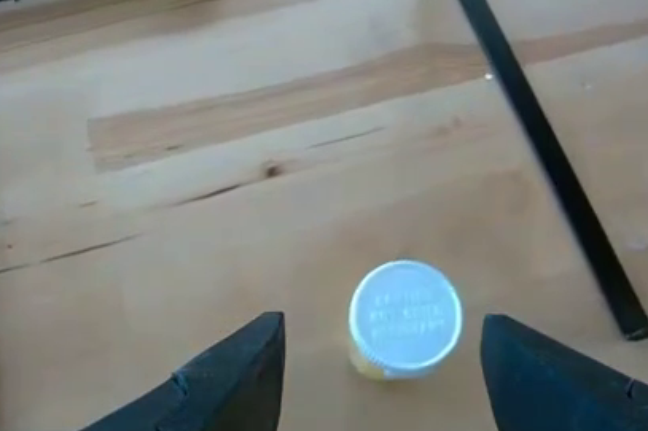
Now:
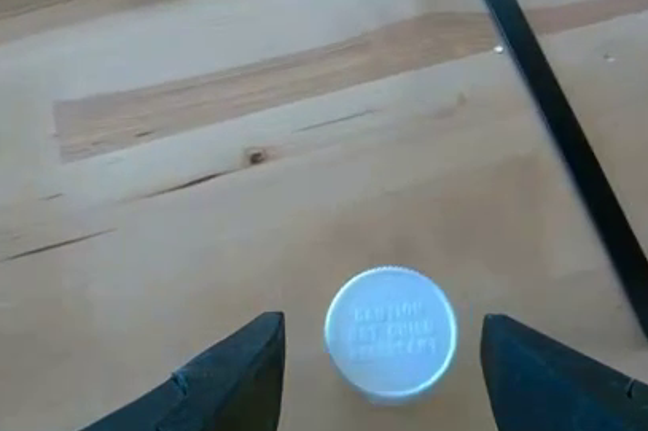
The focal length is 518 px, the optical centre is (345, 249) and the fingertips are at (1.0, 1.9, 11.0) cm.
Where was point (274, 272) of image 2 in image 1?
[287, 273]
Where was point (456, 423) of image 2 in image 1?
[456, 407]
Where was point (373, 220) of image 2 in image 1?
[377, 227]
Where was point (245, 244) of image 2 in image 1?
[262, 248]
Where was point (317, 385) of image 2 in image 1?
[326, 373]
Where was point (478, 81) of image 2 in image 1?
[471, 105]
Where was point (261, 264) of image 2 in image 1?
[276, 266]
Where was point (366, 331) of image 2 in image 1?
[385, 315]
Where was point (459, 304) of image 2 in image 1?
[463, 295]
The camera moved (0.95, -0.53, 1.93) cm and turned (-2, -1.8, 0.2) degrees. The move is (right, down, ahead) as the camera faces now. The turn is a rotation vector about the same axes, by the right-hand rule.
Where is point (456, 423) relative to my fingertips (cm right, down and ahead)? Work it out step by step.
In image 1: (456, 407)
Lens distortion: small
With the camera's turn undone = (456, 407) rotated by (2, 1.8, -0.2) degrees = (472, 388)
Parallax in y = 388 - 423 = -35 px
Pixels from centre = 388 - 249 = 139 px
Depth = (focal length × move down - pixels from centre × move ahead) / parallax = (518 × (-0.53) - 139 × 1.93) / (-35) = (-274.54 - 268.27) / (-35) = -542.81 / (-35) = 15.5 cm
Right of the camera = (x - centre x) × depth / focal length = (456 - 345) × 15.5 / 518 = 3.3 cm
Down from the camera = (y - centre y) × depth / focal length = (423 - 249) × 15.5 / 518 = 5.2 cm
From the fingertips = (right, down, depth) - fingertips = (3.3, 5.2, 15.5) - (1.0, 1.9, 11.0) = (2.3, 3.3, 4.5) cm
Between the fingers? no
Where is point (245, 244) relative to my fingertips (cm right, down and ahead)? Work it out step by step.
In image 1: (262, 248)
Lens distortion: small
With the camera's turn undone = (262, 248) rotated by (2, 1.8, -0.2) degrees = (279, 230)
Parallax in x = 279 - 245 = 34 px
Pixels from centre = 279 - 345 = -66 px
Depth = (focal length × move right - pixels from centre × move ahead) / parallax = (518 × 0.95 - (-66) × 1.93) / 34 = (492.1 - (-127.38)) / 34 = 619.48 / 34 = 18.2 cm
Right of the camera = (x - centre x) × depth / focal length = (245 - 345) × 18.2 / 518 = -3.5 cm
Down from the camera = (y - centre y) × depth / focal length = (244 - 249) × 18.2 / 518 = -0.2 cm
From the fingertips = (right, down, depth) - fingertips = (-3.5, -0.2, 18.2) - (1.0, 1.9, 11.0) = (-4.5, -2.1, 7.2) cm
Between the fingers? no
